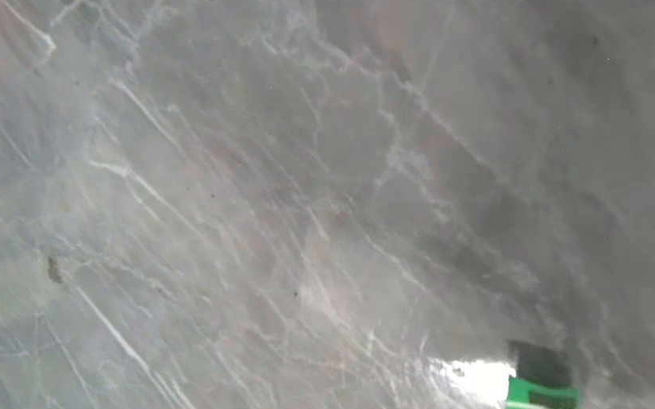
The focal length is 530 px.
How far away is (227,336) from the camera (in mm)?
145

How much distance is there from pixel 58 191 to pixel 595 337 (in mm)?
146

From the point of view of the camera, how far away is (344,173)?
0.114 meters

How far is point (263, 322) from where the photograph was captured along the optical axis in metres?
0.137

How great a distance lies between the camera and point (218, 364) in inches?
5.90

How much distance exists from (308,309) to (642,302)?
0.074 metres

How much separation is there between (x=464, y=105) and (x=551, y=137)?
17mm

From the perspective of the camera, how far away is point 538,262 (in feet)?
0.310

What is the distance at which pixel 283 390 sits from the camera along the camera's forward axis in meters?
0.139

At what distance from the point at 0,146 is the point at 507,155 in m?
0.148

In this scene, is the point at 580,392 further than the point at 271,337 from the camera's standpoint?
No

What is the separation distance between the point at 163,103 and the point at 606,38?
0.323ft

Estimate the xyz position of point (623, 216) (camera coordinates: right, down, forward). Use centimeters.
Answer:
(5.1, 0.2, 8.5)

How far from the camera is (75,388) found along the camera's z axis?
19.0cm

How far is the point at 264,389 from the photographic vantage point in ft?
0.468

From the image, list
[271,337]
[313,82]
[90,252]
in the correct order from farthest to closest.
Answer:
[90,252] > [271,337] > [313,82]

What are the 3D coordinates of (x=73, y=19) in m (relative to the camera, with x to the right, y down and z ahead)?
(-0.058, -0.040, 0.146)

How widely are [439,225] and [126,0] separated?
3.37 inches

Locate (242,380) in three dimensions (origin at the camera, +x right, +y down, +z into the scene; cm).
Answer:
(-2.2, 4.5, 14.7)

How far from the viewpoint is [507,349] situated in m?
0.102

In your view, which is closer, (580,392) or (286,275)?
(580,392)

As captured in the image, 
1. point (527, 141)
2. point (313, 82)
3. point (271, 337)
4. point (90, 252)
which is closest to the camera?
point (527, 141)

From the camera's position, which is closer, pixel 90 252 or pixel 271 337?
pixel 271 337
